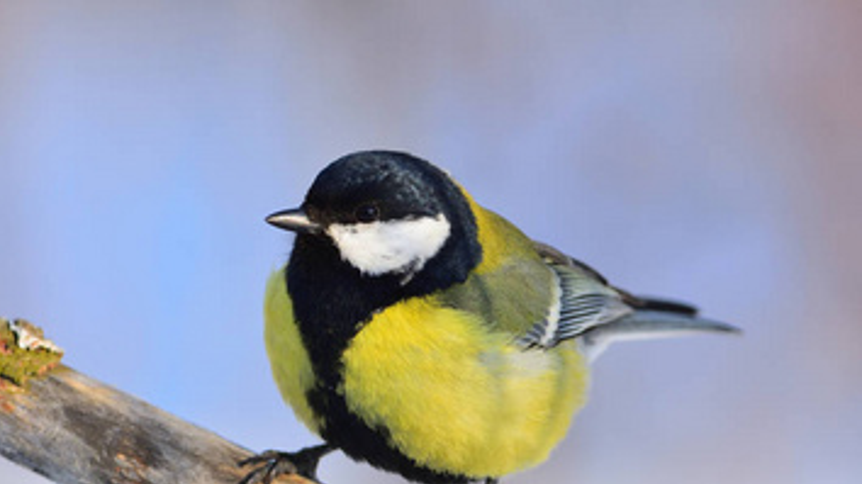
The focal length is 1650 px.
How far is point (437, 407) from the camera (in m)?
0.31
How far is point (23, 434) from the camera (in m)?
0.30
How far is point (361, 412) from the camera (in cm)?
31.5
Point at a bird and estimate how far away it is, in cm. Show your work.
Position in the image: (437, 336)
Endpoints: (266, 220), (568, 419)
Size in pixels = √((568 − 266)² + (419 − 220)²) = 362 px
Real size ≈ 7.0 cm
Depth = focal length × real size / size in pixels = 1650 × 7.0 / 362 = 31.9 cm
